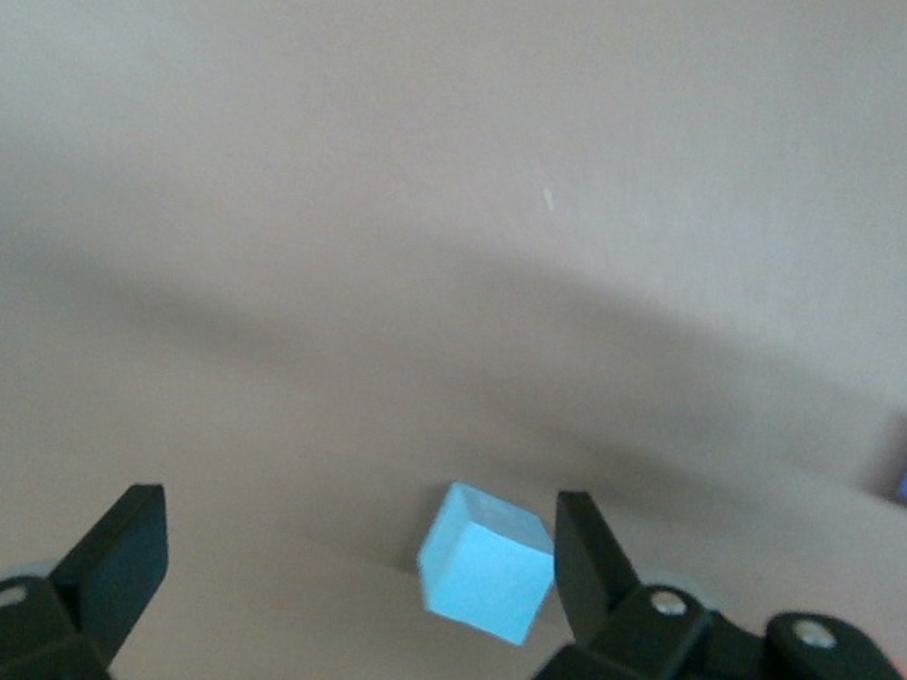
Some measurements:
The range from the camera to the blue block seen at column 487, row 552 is 363 mm.
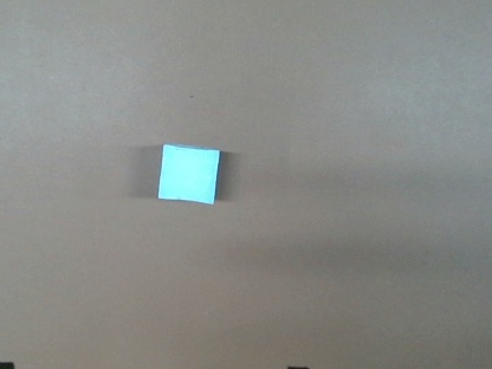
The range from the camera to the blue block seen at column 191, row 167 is 496 mm.
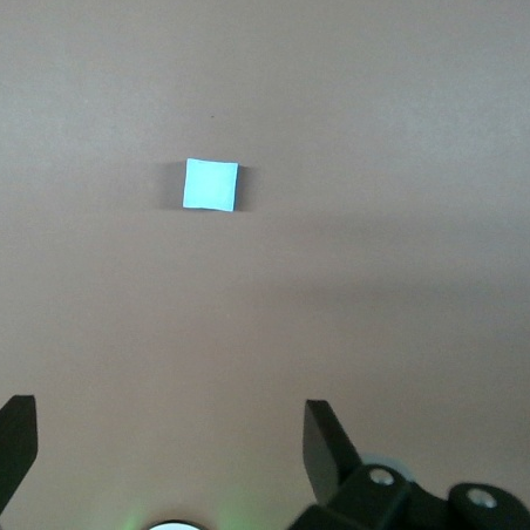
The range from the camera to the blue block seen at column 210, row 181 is 545 mm.
